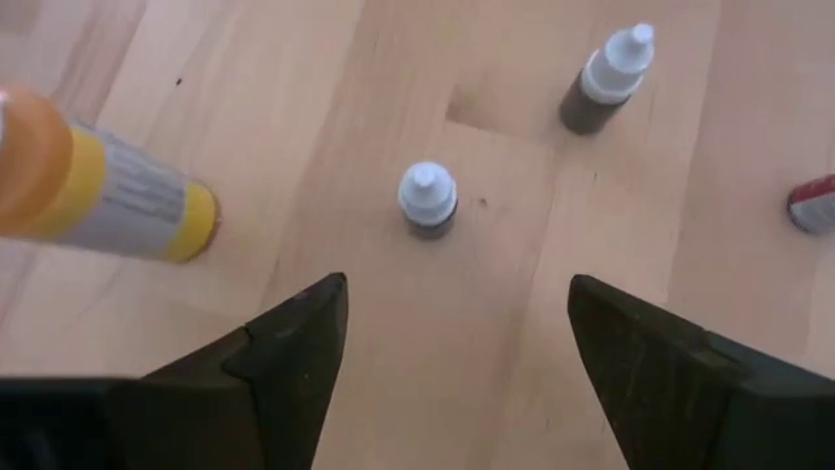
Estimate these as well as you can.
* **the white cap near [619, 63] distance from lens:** 5 inches
